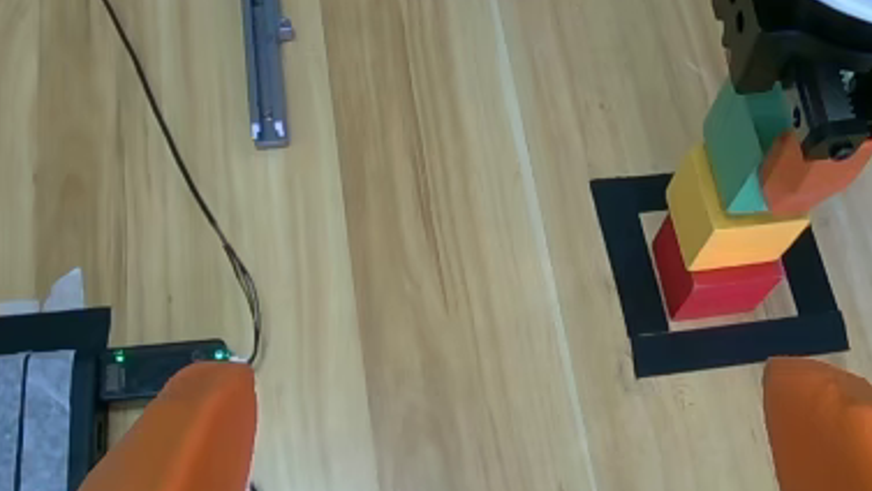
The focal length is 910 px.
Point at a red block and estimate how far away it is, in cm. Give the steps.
Location: (715, 292)
Endpoints: (655, 261), (760, 303)
Apparent size = √((760 − 655)² + (303 − 261)²) = 113 px
Physical size ≈ 5.0 cm
Depth = focal length × physical size / apparent size = 910 × 5.0 / 113 = 40.3 cm
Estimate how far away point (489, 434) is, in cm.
39.4
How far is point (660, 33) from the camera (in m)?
0.474
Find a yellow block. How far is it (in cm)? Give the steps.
Location: (715, 239)
Endpoints: (669, 188), (771, 260)
Apparent size = √((771 − 669)² + (260 − 188)²) = 125 px
Physical size ≈ 5.1 cm
Depth = focal length × physical size / apparent size = 910 × 5.1 / 125 = 37.1 cm
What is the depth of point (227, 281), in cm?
41.2
